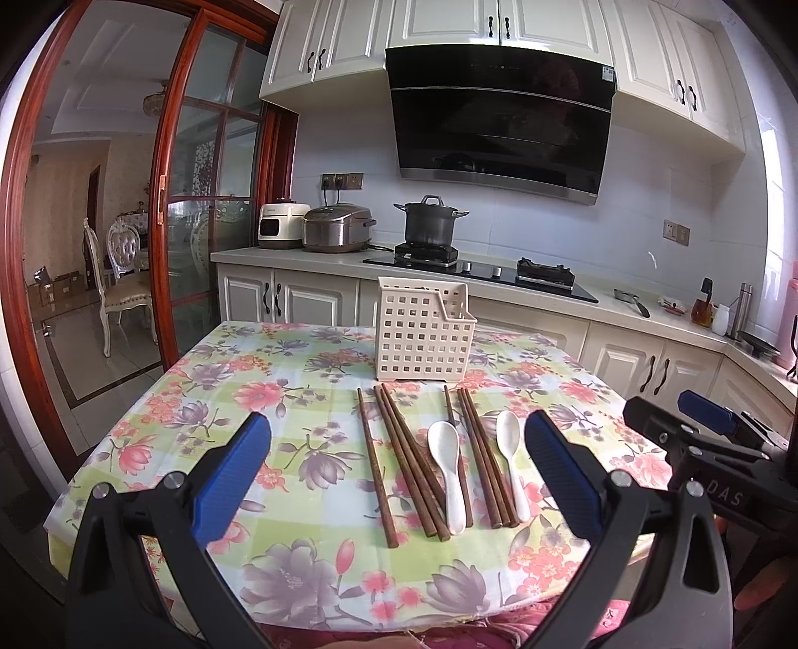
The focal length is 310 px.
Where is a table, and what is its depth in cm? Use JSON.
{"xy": [250, 400], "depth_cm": 37.8}
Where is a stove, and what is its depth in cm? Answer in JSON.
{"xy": [426, 254], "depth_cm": 111.7}
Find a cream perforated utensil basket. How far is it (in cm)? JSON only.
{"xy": [423, 332], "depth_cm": 44.7}
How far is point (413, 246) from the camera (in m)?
1.132
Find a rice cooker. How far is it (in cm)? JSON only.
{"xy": [337, 227], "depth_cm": 121.5}
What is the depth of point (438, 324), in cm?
44.5
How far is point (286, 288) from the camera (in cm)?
112.2
